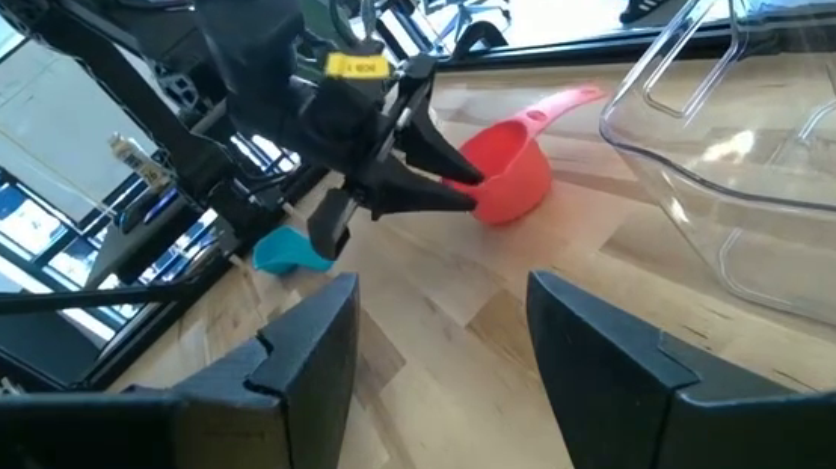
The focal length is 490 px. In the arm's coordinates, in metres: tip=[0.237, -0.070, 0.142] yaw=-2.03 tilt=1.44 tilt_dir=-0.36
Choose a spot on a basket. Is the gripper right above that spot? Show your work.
Basket: pixel (755, 131)
Where the gripper would land: below the image
Error right in the image ~ 0.141 m
Error up in the image ~ 0.193 m
Image right, in the arm's axes = (cos(yaw), sin(yaw)) = (cos(-2.03), sin(-2.03)) = (-0.443, -0.896)
Image up, in the arm's axes = (-sin(yaw), cos(yaw)) = (0.896, -0.443)
Move = error right * image right + error up * image up = 0.141 * (-0.443, -0.896) + 0.193 * (0.896, -0.443) = (0.110, -0.212) m
New position = tip + move = (0.237, -0.070) + (0.110, -0.212) = (0.347, -0.282) m
Distance to move = sqrt(0.110**2 + (-0.212)**2) = 0.239 m
Lined up (within 0.02 m)? 0.239 >= 0.02, so no
